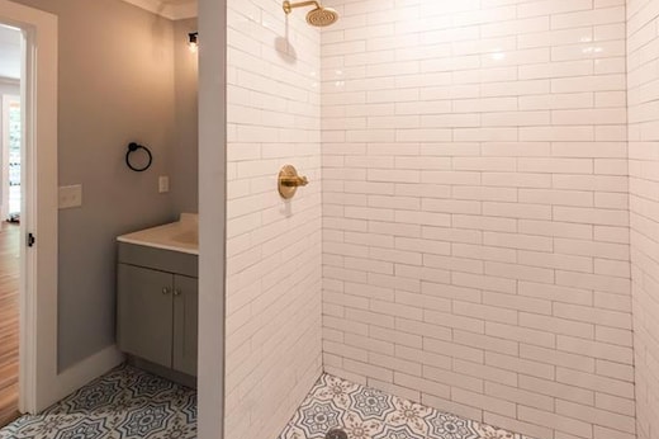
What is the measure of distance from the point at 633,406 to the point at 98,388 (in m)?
2.69

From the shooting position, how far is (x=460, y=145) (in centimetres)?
163

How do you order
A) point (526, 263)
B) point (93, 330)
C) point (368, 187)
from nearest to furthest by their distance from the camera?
point (526, 263), point (368, 187), point (93, 330)

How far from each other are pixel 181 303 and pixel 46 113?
1207mm

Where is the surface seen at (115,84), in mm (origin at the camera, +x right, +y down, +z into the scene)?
(-1320, -843, 2190)

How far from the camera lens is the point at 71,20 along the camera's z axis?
6.31 feet

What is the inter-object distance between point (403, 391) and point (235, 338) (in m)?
1.02

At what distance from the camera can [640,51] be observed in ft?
4.00

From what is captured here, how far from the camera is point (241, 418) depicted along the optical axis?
4.75 feet

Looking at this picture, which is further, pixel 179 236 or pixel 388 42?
pixel 179 236

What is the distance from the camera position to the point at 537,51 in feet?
4.75

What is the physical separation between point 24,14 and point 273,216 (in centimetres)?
158

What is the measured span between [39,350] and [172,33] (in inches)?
83.1

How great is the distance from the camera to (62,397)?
2057 mm

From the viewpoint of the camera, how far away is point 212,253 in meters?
1.32

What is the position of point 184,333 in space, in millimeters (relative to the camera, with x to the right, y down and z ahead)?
(-780, 608, 1976)

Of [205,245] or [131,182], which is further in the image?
[131,182]

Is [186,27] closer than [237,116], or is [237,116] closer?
[237,116]

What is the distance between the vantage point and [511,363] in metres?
1.64

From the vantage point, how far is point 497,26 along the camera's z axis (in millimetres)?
1503

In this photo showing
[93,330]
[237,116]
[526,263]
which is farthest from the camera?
[93,330]

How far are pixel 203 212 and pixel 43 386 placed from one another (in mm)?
1497

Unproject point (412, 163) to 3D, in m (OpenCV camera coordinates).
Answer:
(0.42, -0.29, 1.74)
